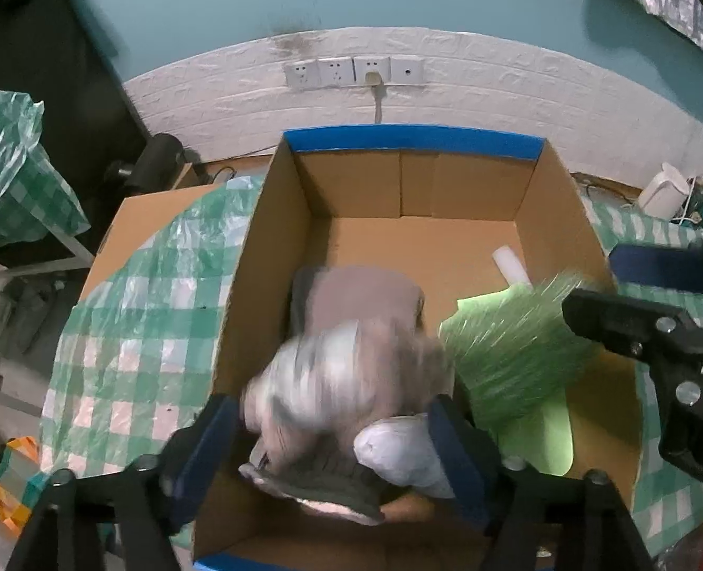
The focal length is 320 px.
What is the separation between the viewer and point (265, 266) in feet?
0.704

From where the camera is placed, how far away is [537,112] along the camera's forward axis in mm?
669

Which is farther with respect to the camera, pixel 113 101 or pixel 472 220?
pixel 113 101

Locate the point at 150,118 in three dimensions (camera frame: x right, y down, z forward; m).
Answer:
(-0.603, -0.535, 0.758)

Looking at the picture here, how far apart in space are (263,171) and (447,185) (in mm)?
778

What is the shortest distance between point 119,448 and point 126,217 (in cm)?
30.0

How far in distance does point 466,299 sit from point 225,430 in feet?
0.751

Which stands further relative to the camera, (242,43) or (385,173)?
(242,43)

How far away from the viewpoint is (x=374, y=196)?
0.987 feet

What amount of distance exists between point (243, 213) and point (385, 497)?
309 mm

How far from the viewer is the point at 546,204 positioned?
0.757ft

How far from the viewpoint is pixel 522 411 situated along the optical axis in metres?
0.171

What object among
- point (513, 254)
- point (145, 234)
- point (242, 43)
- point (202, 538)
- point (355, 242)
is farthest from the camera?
point (242, 43)

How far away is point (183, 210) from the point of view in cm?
34.9

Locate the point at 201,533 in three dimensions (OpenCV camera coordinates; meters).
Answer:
(-0.070, 0.117, 0.107)

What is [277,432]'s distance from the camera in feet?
0.448

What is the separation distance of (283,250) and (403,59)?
65.7 centimetres

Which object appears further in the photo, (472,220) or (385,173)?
(472,220)

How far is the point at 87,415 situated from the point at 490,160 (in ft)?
1.536

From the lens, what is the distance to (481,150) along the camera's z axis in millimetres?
236

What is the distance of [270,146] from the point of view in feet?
2.909

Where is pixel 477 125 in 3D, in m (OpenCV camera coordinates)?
(0.347, -0.440, 0.756)

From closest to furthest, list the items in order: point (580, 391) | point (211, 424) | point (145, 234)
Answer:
point (211, 424) < point (580, 391) < point (145, 234)
